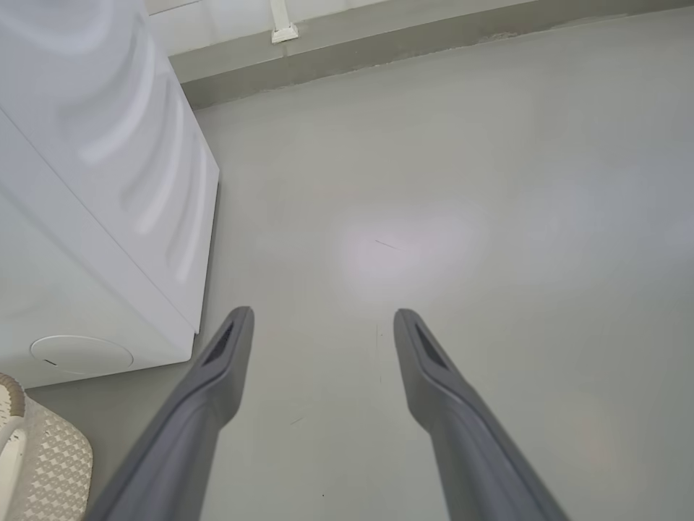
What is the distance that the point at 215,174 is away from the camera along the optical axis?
621 millimetres

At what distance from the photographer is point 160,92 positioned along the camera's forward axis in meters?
0.447

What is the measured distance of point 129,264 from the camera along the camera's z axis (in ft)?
1.054

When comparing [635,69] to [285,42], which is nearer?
[635,69]

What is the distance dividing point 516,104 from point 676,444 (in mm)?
555

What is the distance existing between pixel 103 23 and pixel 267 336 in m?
0.389

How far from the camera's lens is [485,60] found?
776 mm

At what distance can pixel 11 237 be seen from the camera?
229mm

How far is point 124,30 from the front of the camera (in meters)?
0.374

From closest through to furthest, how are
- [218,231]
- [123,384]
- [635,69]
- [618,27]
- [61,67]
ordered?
[61,67] < [123,384] < [218,231] < [635,69] < [618,27]

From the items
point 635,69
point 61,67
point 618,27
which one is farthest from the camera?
point 618,27

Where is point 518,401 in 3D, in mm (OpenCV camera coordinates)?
(165, 137, 357)

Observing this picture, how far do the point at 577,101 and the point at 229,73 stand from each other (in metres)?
0.704

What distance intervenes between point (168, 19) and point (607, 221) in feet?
3.345

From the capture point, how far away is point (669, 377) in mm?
351

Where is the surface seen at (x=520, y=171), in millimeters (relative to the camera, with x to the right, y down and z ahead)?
(257, -133, 551)

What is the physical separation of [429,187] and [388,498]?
1.360 feet

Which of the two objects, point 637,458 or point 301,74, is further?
point 301,74

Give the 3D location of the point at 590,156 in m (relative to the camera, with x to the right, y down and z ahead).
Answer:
(0.357, -0.153, 0.549)

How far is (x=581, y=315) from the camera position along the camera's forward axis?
0.401 meters

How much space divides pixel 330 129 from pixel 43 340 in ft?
1.896

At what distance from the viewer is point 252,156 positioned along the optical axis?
0.687 meters

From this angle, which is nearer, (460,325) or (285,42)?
(460,325)
